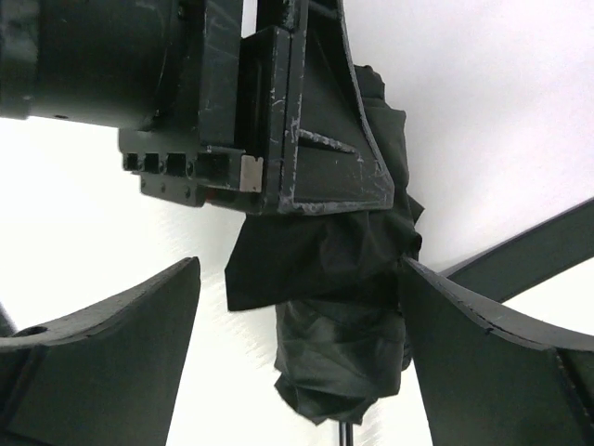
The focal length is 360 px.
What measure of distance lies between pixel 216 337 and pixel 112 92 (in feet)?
0.53

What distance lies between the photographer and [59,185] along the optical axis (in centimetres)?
22.0

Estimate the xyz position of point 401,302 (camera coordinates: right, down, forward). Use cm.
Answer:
(4.1, 3.1, 14.8)

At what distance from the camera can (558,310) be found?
223mm

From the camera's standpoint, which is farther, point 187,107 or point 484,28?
point 484,28

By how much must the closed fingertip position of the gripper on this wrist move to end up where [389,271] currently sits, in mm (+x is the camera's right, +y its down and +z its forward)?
(40, 3, 8)

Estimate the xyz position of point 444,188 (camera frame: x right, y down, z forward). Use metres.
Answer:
(0.090, -0.024, 0.225)

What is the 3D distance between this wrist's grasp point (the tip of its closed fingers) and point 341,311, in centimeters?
2.8

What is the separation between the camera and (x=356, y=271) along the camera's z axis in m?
0.14

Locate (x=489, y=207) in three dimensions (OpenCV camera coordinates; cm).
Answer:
(11.9, -1.2, 22.5)

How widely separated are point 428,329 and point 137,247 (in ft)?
0.58

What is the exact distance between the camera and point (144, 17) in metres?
0.10

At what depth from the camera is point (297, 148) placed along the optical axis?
12.5 cm

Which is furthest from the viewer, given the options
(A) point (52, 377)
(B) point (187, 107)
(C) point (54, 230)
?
(C) point (54, 230)

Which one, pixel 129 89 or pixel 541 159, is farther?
pixel 541 159

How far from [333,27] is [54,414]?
0.437 feet

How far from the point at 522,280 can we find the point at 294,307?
0.501ft

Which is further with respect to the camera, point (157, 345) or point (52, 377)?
point (157, 345)

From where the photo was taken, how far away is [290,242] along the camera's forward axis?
0.14 m

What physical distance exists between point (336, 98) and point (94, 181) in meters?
0.16

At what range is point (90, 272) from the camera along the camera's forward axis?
0.22 m

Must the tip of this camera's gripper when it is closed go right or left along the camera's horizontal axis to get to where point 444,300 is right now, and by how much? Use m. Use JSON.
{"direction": "right", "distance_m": 0.041}

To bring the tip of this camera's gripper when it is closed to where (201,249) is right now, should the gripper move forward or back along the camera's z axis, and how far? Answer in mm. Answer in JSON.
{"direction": "forward", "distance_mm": 71}

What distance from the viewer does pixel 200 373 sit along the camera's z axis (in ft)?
0.72

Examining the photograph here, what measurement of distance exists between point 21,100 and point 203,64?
0.154 feet

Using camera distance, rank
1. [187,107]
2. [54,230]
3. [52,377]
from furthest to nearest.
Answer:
[54,230]
[187,107]
[52,377]

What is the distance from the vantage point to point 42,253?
22.0cm
